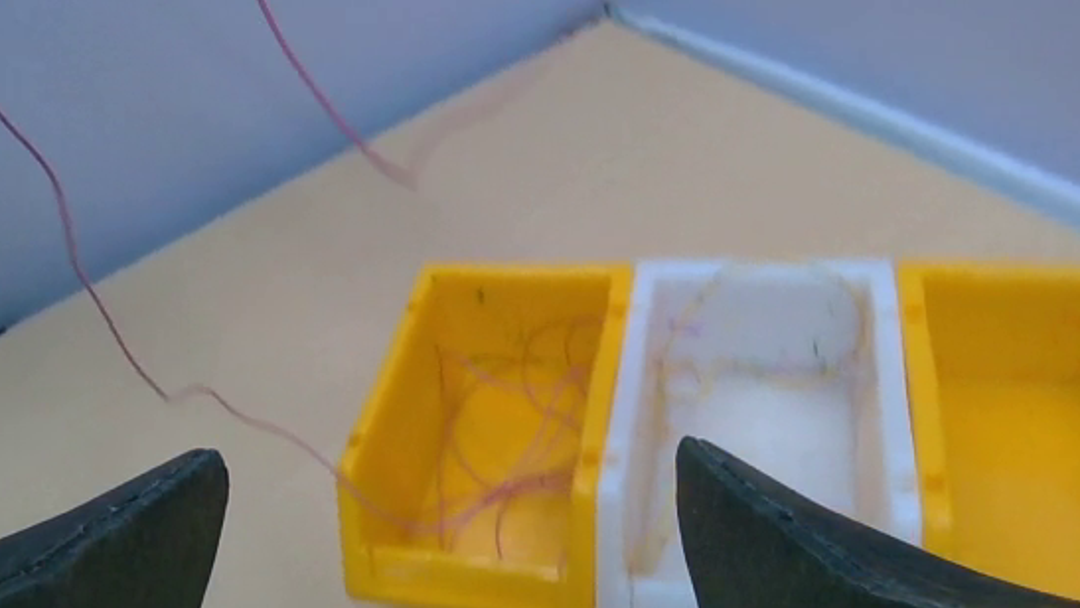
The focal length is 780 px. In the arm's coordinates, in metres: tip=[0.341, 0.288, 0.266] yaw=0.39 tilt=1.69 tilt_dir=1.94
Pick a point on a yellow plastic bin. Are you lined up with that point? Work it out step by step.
Yellow plastic bin: at (468, 464)
Going straight down, the gripper lands: below the picture
Error right in the picture ≈ -0.042 m
Error up in the picture ≈ 0.182 m
Picture right, in the arm's axes = (cos(yaw), sin(yaw)) = (cos(0.39), sin(0.39)) = (0.925, 0.380)
Picture up, in the arm's axes = (-sin(yaw), cos(yaw)) = (-0.380, 0.925)
Move = error right × picture right + error up × picture up = -0.042 × (0.925, 0.380) + 0.182 × (-0.380, 0.925) = (-0.108, 0.152) m
Target = tip + move = (0.341, 0.288) + (-0.108, 0.152) = (0.233, 0.440) m
Length of the move = √((-0.108)² + 0.152²) = 0.186 m
Lined up (within 0.02 m)? 0.186 ≥ 0.02, so no
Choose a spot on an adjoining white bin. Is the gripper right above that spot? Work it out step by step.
Adjoining white bin: at (769, 360)
Going straight down, the gripper lands: below the picture
Error right in the picture ≈ 0.126 m
Error up in the picture ≈ 0.207 m
Picture right, in the arm's axes = (cos(yaw), sin(yaw)) = (cos(0.39), sin(0.39)) = (0.925, 0.380)
Picture up, in the arm's axes = (-sin(yaw), cos(yaw)) = (-0.380, 0.925)
Move = error right × picture right + error up × picture up = 0.126 × (0.925, 0.380) + 0.207 × (-0.380, 0.925) = (0.038, 0.239) m
Target = tip + move = (0.341, 0.288) + (0.038, 0.239) = (0.379, 0.527) m
Length of the move = √(0.038² + 0.239²) = 0.242 m
Lined up (within 0.02 m)? 0.242 ≥ 0.02, so no
